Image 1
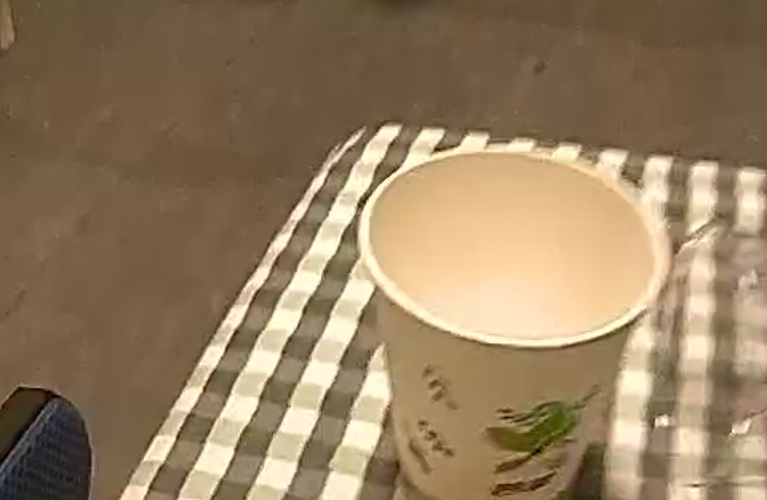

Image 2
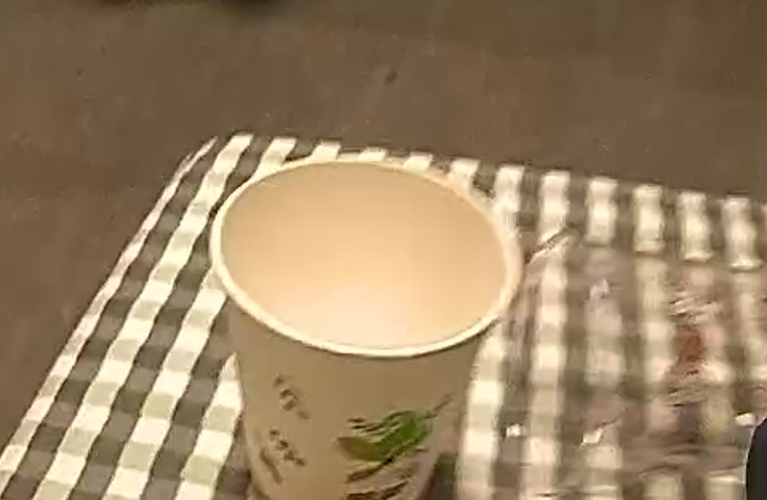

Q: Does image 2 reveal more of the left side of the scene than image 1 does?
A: no
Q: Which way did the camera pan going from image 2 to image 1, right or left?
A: left
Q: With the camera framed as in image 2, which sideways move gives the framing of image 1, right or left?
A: left
